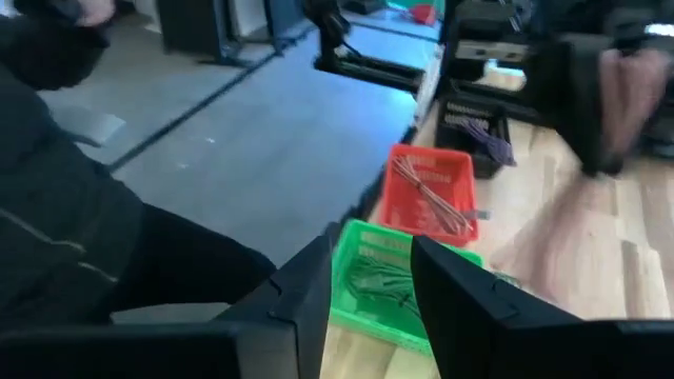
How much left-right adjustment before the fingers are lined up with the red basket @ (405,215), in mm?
I'd say 74 millimeters to the right.
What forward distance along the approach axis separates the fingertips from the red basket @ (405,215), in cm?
32.8 centimeters from the fingertips.
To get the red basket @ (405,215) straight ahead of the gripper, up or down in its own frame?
The gripper should go down.
